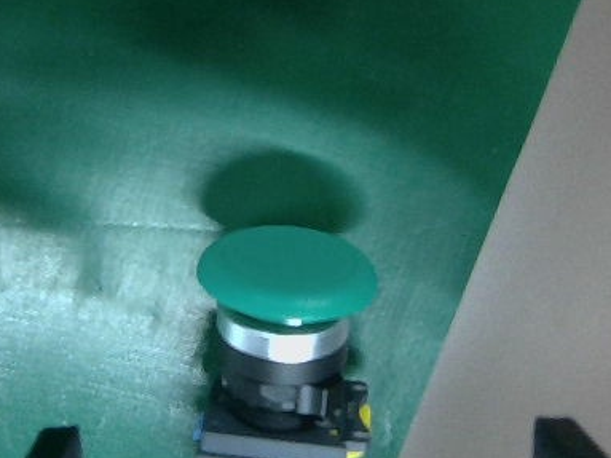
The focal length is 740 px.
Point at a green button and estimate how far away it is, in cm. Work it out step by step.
Location: (284, 275)
Edges: (200, 260), (375, 289)
Size in pixels = √((375 - 200)² + (289 - 260)²) = 177 px
Real size ≈ 3.8 cm
Depth = focal length · real size / size in pixels = 740 · 3.8 / 177 = 15.9 cm
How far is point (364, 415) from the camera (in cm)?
17.8
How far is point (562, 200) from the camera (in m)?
0.25
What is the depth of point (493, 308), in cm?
26.2
